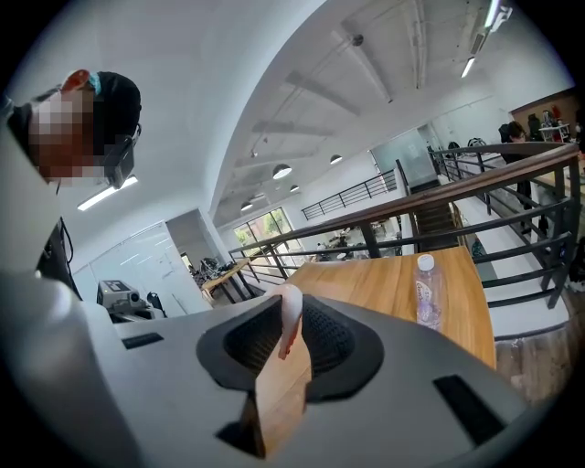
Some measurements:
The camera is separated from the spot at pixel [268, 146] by 341.5 cm.
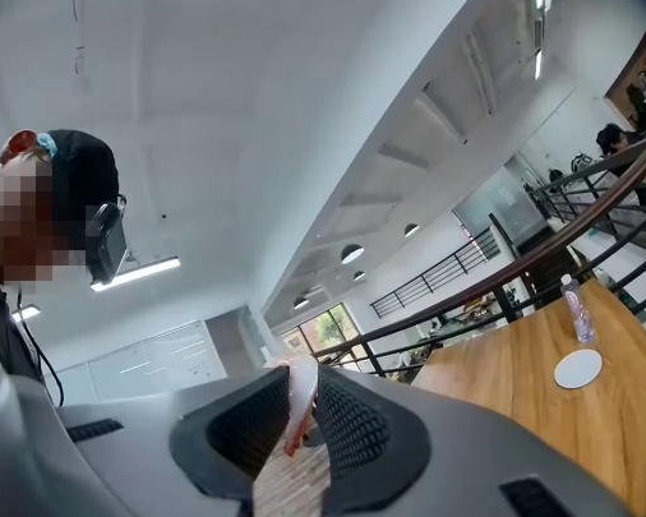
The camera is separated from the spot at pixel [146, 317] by 204.6 cm.
